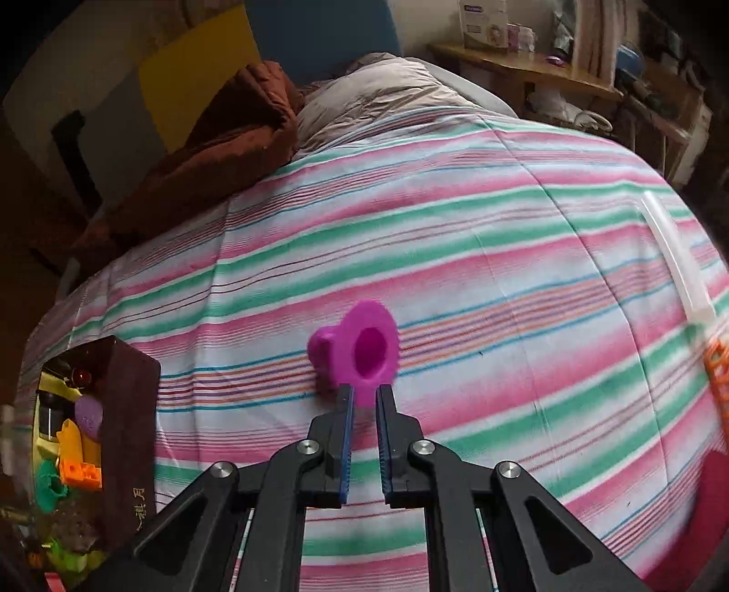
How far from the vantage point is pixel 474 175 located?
227 mm

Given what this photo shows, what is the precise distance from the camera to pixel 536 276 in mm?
171

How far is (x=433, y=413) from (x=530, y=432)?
0.196 ft

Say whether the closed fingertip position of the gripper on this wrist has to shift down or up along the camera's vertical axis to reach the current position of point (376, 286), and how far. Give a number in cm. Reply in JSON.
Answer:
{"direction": "up", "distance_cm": 5.9}

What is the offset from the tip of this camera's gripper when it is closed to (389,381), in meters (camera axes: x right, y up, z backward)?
(0.014, 0.002, -0.022)

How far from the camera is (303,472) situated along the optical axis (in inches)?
2.80

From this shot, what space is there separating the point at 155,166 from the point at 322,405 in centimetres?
62.8

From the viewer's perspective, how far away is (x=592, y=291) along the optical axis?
0.511ft

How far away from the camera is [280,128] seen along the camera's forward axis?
0.232m

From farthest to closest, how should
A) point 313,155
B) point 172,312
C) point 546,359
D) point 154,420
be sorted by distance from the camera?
1. point 313,155
2. point 172,312
3. point 154,420
4. point 546,359

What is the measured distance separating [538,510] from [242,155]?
0.333 metres

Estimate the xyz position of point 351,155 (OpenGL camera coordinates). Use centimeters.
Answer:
(-1.3, 18.3, -27.7)

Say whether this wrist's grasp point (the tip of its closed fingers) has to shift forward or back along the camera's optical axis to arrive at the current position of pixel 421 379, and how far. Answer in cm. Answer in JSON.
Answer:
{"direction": "forward", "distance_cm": 2.9}

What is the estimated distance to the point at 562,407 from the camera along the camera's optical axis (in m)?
0.130

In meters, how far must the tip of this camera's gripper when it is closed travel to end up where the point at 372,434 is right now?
0.036

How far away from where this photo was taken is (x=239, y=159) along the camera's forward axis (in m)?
0.238

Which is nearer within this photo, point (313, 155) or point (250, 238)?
point (250, 238)

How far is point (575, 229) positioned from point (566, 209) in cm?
2.6

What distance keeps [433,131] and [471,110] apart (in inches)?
3.59

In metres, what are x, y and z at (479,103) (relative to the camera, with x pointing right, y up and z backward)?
(0.192, 0.356, -0.332)

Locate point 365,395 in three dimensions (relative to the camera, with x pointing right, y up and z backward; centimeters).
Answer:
(0.1, -4.0, -14.4)

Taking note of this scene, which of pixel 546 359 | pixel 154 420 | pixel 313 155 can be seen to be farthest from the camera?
pixel 313 155

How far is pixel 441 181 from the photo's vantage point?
0.753 feet

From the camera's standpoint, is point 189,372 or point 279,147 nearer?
point 189,372

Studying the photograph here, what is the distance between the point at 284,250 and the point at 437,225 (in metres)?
0.127

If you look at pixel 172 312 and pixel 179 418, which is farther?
pixel 172 312

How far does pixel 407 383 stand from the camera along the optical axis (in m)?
0.159
